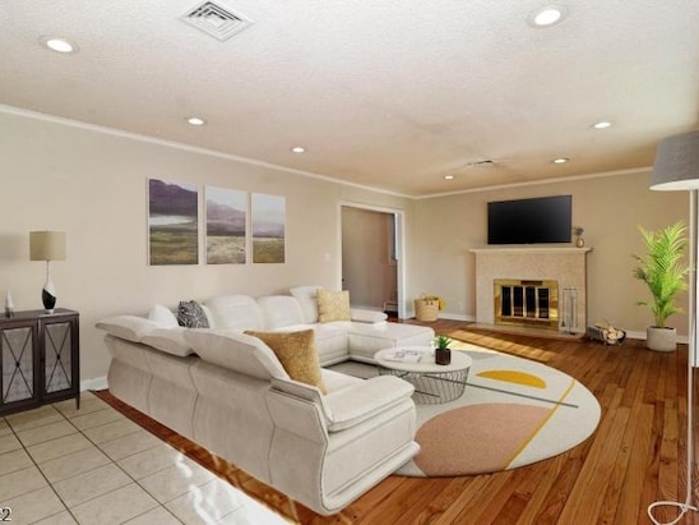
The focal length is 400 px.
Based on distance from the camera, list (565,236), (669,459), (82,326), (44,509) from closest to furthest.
(44,509)
(669,459)
(82,326)
(565,236)

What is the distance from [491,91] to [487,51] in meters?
0.67

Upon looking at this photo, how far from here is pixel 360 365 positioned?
15.5 ft

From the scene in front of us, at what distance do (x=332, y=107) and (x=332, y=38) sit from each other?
110 cm

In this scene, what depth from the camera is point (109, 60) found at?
105 inches

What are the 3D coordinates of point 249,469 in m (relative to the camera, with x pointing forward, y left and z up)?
(2.30, 0.57, -1.18)

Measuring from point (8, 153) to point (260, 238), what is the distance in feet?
9.05

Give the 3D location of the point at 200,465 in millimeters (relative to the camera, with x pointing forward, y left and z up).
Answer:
(2548, 943, -1288)

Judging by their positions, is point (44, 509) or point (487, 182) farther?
point (487, 182)

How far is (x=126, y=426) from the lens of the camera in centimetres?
314

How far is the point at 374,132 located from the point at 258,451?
3186mm

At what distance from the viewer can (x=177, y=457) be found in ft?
8.69

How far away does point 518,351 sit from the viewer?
5445 mm

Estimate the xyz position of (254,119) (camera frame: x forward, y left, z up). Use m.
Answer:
(3.79, 0.90, 1.35)

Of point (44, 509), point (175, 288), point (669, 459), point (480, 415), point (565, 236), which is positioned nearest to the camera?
point (44, 509)

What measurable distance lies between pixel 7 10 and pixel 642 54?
12.3ft

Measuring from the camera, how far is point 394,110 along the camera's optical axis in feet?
11.7

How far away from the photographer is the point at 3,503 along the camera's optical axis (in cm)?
216

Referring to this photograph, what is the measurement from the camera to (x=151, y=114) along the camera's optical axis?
3669 mm

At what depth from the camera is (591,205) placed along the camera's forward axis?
656cm

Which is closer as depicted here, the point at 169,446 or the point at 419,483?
the point at 419,483

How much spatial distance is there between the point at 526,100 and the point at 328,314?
3.38 metres
